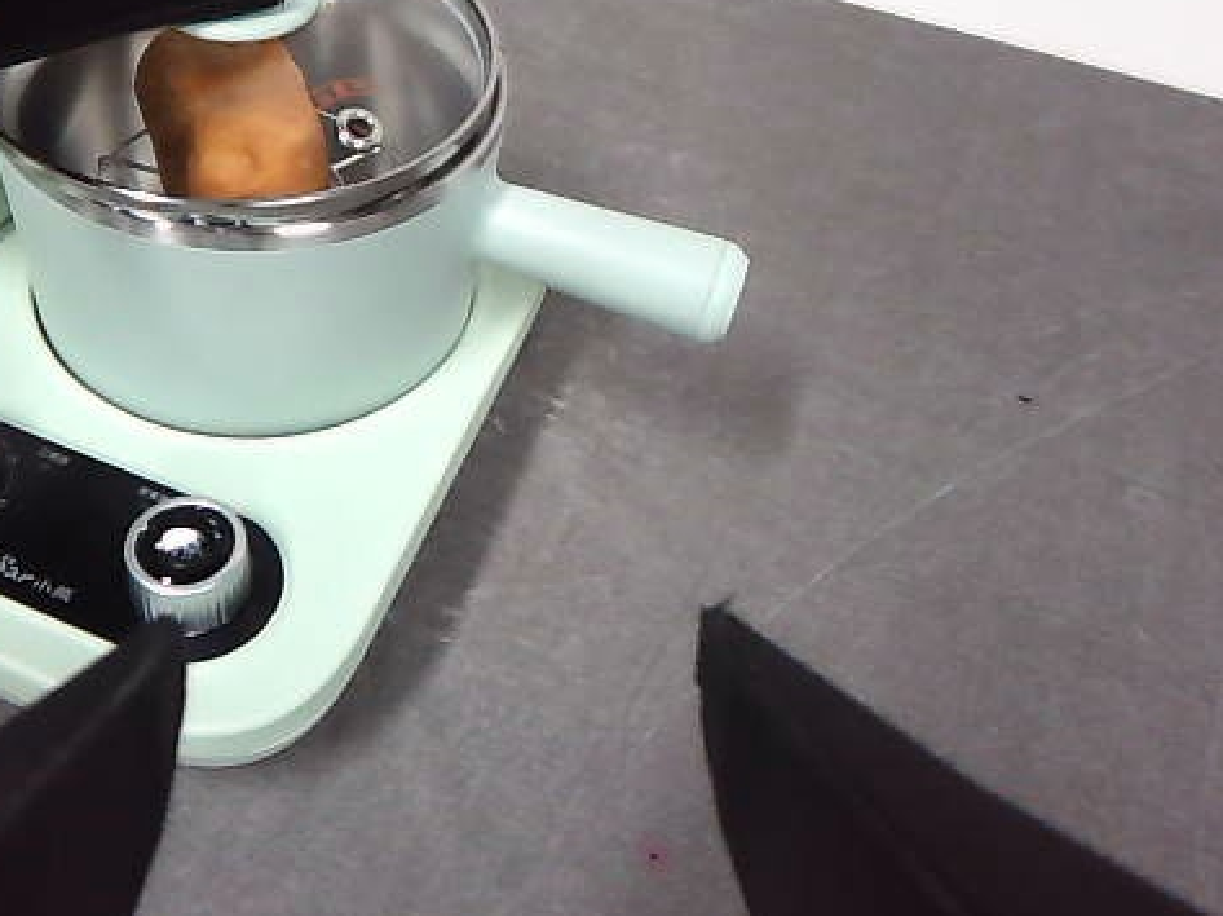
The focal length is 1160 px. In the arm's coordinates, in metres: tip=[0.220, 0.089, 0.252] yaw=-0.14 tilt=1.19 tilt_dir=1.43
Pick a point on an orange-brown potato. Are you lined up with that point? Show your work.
Orange-brown potato: pixel (233, 120)
Where the gripper would land, going straight down: below the image
Gap right in the image ≈ -0.061 m
Gap up in the image ≈ 0.237 m
Image right, in the arm's axes = (cos(yaw), sin(yaw)) = (cos(-0.14), sin(-0.14)) = (0.990, -0.140)
Image up, in the arm's axes = (-sin(yaw), cos(yaw)) = (0.140, 0.990)
Move = gap right × image right + gap up × image up = -0.061 × (0.990, -0.140) + 0.237 × (0.140, 0.990) = (-0.027, 0.243) m
Goal = tip + move = (0.220, 0.089) + (-0.027, 0.243) = (0.193, 0.332) m
Distance to move = √((-0.027)² + 0.243²) = 0.244 m
Lined up (within 0.02 m)? 0.244 ≥ 0.02, so no
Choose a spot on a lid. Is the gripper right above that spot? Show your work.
Lid: pixel (391, 40)
Where the gripper would land, going straight down: below the image
Gap right in the image ≈ -0.016 m
Gap up in the image ≈ 0.295 m
Image right, in the arm's axes = (cos(yaw), sin(yaw)) = (cos(-0.14), sin(-0.14)) = (0.990, -0.140)
Image up, in the arm's axes = (-sin(yaw), cos(yaw)) = (0.140, 0.990)
Move = gap right × image right + gap up × image up = -0.016 × (0.990, -0.140) + 0.295 × (0.140, 0.990) = (0.025, 0.294) m
Goal = tip + move = (0.220, 0.089) + (0.025, 0.294) = (0.245, 0.383) m
Distance to move = √(0.025² + 0.294²) = 0.295 m
Lined up (within 0.02 m)? 0.295 ≥ 0.02, so no
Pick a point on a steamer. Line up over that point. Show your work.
Steamer: pixel (267, 309)
Where the gripper would land, going straight down: below the image
Gap right in the image ≈ -0.047 m
Gap up in the image ≈ 0.186 m
Image right, in the arm's axes = (cos(yaw), sin(yaw)) = (cos(-0.14), sin(-0.14)) = (0.990, -0.140)
Image up, in the arm's axes = (-sin(yaw), cos(yaw)) = (0.140, 0.990)
Move = gap right × image right + gap up × image up = -0.047 × (0.990, -0.140) + 0.186 × (0.140, 0.990) = (-0.020, 0.191) m
Goal = tip + move = (0.220, 0.089) + (-0.020, 0.191) = (0.200, 0.280) m
Distance to move = √((-0.020)² + 0.191²) = 0.192 m
Lined up to begin with (within 0.02 m)? 0.192 ≥ 0.02, so no
